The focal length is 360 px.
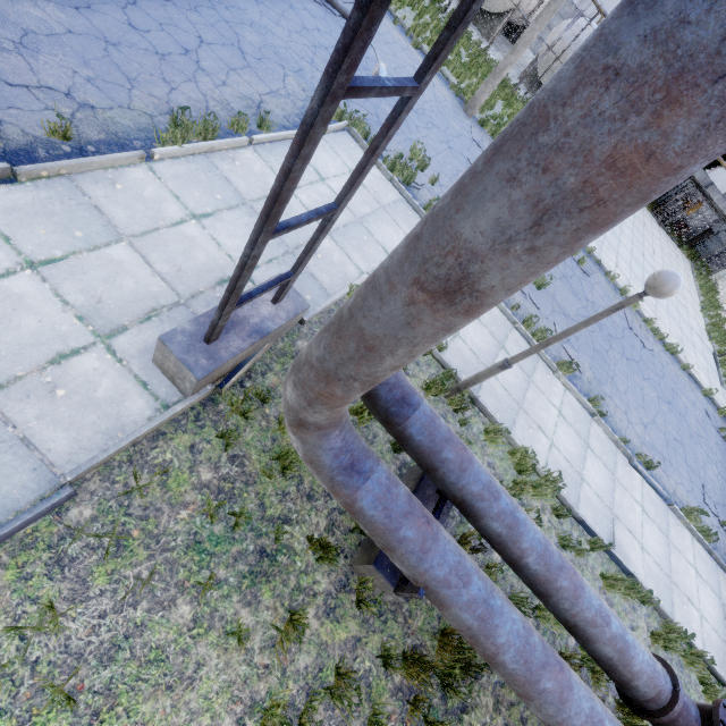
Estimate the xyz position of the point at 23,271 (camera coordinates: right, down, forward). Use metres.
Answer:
(-3.42, -0.92, 3.65)

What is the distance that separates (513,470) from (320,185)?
20.9 ft

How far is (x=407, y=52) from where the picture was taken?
13266mm

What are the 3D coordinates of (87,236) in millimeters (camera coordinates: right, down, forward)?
(-3144, -1445, 4148)

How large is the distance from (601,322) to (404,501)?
11.9 metres

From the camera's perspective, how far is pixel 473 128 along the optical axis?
1342 cm

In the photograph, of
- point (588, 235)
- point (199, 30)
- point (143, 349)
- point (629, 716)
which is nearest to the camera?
point (588, 235)

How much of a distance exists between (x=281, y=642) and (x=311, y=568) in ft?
2.25

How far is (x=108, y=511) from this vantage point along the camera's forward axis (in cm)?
322

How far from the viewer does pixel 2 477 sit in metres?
2.95

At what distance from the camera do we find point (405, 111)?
2.59 m

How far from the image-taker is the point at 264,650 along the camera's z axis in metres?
3.40

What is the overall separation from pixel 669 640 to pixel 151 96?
12.3m

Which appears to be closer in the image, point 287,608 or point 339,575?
point 287,608

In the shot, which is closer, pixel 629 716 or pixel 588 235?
pixel 588 235

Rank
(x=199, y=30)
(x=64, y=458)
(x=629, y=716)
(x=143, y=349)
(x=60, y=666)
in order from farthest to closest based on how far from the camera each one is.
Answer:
(x=199, y=30)
(x=629, y=716)
(x=143, y=349)
(x=64, y=458)
(x=60, y=666)

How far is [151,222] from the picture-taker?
4.66 meters

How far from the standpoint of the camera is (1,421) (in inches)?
122

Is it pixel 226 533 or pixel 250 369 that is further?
pixel 250 369

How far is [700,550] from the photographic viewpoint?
9.01 m

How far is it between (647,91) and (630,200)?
318 millimetres

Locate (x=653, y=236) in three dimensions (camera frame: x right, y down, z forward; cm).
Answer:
(2039, -886, 2544)

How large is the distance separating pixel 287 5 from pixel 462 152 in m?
6.27
